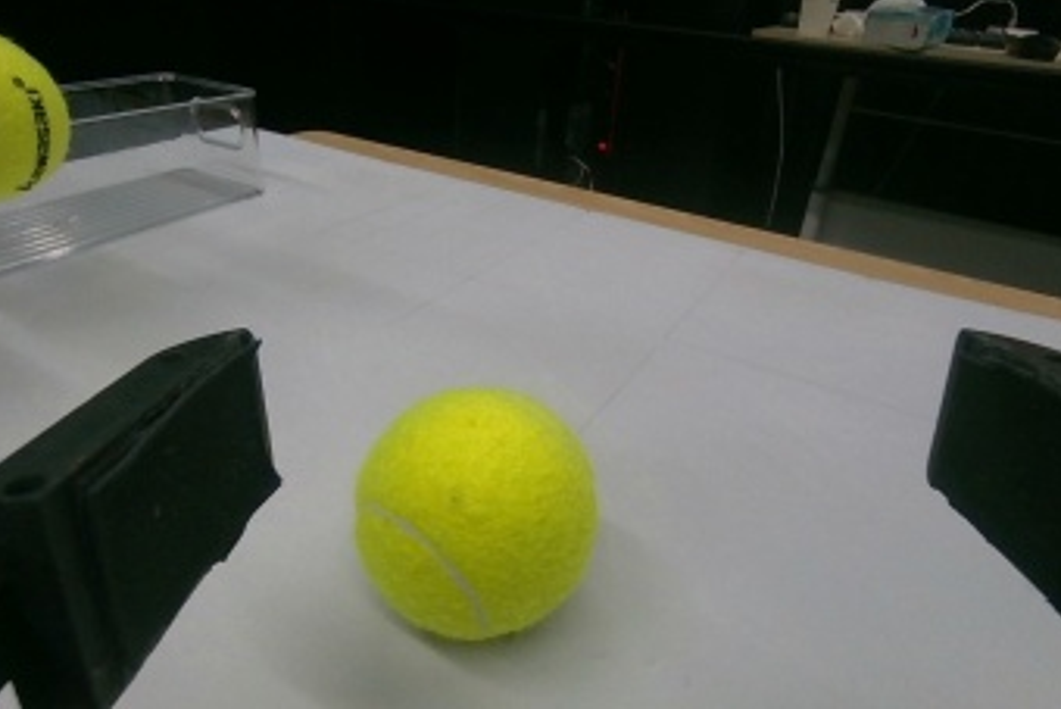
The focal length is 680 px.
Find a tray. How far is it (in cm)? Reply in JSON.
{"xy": [113, 160], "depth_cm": 39.1}
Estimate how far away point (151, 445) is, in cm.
6.4
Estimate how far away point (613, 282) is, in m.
0.399
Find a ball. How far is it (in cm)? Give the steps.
Location: (479, 513)
Edges: (475, 388), (475, 641)
Size in pixels = 641 - 388 = 253 px
Real size ≈ 6.3 cm
Distance from the camera = focal length · real size / size in pixels = 680 · 6.3 / 253 = 16.9 cm
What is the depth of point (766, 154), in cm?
159.9
